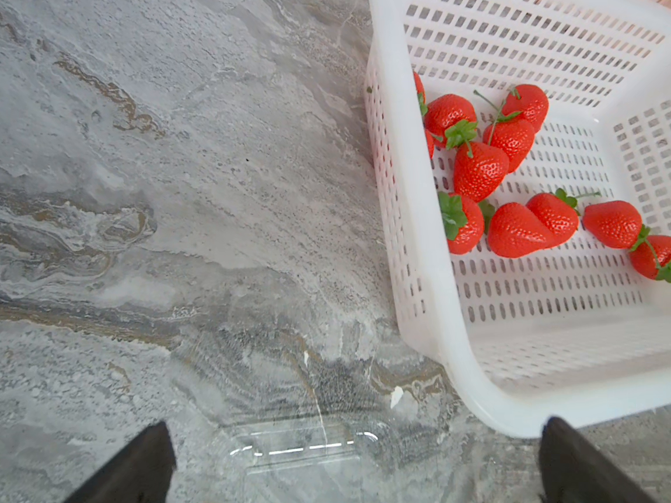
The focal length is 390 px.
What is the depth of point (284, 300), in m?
0.235
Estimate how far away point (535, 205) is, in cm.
30.2
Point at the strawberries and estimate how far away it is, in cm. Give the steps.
Position in the image: (480, 170)
Edge pixels: (455, 159), (501, 182)
Apparent size = √((501 - 455)² + (182 - 159)²) = 51 px
Real size ≈ 3.7 cm
Distance from the camera = focal length · real size / apparent size = 390 · 3.7 / 51 = 28.3 cm
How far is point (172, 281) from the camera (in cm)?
21.6
